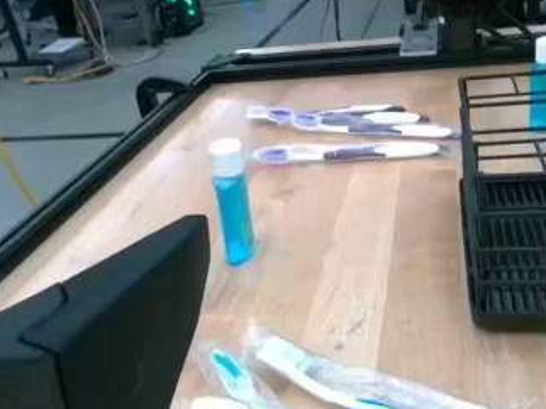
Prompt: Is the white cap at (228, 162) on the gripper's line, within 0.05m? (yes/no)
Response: no

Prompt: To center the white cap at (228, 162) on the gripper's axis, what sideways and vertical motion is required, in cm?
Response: left by 7.9cm; down by 9.2cm

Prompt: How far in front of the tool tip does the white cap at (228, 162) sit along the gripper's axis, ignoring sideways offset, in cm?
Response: 25.7cm

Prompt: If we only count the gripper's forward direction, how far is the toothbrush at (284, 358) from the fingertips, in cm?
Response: 15.3cm

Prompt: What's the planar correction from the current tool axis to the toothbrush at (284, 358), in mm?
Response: left by 34mm; down by 170mm

